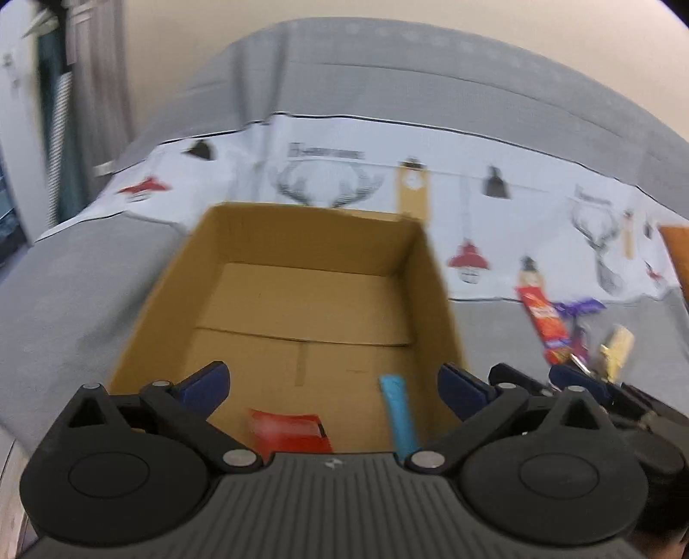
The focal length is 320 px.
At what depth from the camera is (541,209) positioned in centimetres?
52.8

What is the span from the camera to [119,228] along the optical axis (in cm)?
29.7

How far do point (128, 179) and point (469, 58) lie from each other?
0.671 m

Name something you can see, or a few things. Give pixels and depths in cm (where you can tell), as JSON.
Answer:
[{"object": "red packet", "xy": [287, 430]}, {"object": "blue stick packet", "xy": [398, 413], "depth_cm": 31.4}, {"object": "open cardboard box", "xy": [435, 293], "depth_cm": 33.1}]

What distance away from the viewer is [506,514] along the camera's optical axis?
0.130 ft

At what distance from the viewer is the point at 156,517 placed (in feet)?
0.124

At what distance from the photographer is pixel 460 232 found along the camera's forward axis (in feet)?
1.703

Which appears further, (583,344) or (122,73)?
(122,73)

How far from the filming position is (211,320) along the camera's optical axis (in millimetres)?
380

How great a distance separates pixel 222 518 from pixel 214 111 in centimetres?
67.0

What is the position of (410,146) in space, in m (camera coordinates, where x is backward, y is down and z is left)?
(-0.525, -0.252, -0.128)

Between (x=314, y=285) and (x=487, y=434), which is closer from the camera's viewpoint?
(x=487, y=434)

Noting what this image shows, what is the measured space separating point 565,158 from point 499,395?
0.698 metres

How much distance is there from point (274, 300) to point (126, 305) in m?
0.198

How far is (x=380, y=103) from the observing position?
0.519 m

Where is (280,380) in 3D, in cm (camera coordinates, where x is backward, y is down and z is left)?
(-33.5, 10.1, 6.2)

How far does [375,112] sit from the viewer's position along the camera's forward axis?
1.709 ft

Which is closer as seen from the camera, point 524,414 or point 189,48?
point 524,414
